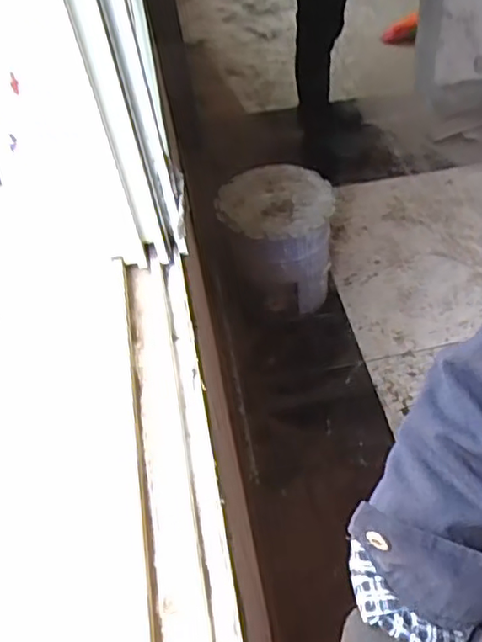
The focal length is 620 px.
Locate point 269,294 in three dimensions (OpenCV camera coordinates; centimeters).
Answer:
(7.6, -6.6, 161.3)

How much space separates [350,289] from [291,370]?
12.72 inches

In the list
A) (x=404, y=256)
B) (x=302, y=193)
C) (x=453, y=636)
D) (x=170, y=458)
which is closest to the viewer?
(x=453, y=636)

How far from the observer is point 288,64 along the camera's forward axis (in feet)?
8.38

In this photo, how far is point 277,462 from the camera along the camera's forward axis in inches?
56.13

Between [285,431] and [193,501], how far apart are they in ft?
3.08

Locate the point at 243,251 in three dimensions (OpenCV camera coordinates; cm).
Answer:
(1.1, -16.2, 150.1)

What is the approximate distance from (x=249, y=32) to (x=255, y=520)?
2.10m

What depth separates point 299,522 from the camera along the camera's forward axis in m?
1.33

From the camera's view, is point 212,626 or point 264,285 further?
point 264,285

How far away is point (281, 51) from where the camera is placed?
2.58 meters

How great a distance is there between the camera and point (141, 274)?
765 mm

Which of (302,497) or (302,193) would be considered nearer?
(302,497)

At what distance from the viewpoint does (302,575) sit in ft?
4.08

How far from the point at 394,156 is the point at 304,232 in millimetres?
813

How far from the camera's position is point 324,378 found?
1.57 m

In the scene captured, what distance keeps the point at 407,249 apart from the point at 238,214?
0.56 meters

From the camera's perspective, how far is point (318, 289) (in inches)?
64.90

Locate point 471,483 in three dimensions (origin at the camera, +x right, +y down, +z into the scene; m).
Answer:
(0.127, 0.090, 0.323)

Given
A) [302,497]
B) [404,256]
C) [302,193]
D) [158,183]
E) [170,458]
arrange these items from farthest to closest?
[404,256]
[302,193]
[302,497]
[158,183]
[170,458]

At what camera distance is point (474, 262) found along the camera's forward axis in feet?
5.87

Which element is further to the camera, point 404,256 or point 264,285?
point 404,256

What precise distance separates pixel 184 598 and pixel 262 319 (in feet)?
3.84
